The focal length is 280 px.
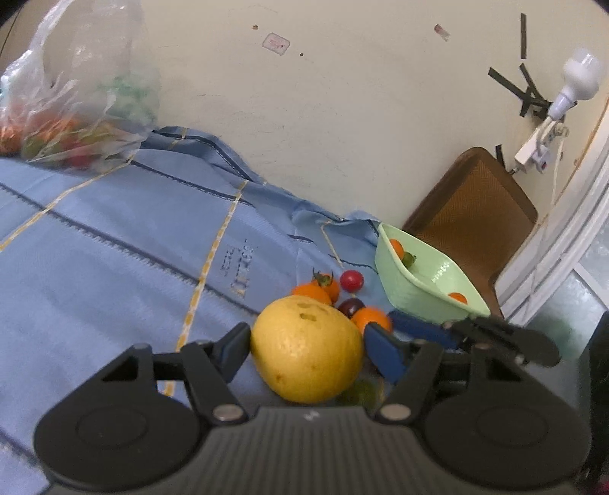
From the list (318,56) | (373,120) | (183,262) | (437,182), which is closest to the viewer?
(183,262)

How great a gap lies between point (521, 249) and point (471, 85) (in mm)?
476

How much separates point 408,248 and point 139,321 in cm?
41.4

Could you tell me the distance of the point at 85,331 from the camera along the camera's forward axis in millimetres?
118

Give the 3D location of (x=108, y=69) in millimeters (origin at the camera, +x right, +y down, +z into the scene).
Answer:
(-220, -208, 191)

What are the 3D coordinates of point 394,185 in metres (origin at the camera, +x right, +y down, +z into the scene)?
(0.141, -0.132, 0.464)

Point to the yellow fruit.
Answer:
(306, 348)

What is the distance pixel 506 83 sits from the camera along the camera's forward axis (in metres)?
0.356

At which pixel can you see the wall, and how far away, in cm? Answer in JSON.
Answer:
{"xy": [342, 114], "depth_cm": 37.8}

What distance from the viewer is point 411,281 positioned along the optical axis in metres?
0.310

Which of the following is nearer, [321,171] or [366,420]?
[366,420]

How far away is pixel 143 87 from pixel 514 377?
1.395 feet

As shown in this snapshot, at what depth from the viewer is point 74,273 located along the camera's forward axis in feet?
0.451

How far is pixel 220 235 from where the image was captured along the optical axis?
0.268m

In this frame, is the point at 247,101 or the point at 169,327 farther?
the point at 247,101

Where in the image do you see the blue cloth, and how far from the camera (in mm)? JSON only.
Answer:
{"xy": [113, 243], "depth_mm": 176}

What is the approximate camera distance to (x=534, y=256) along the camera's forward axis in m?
0.588

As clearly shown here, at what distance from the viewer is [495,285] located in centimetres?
67.6

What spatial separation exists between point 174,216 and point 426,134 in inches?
15.67

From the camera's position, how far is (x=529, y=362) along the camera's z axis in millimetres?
149
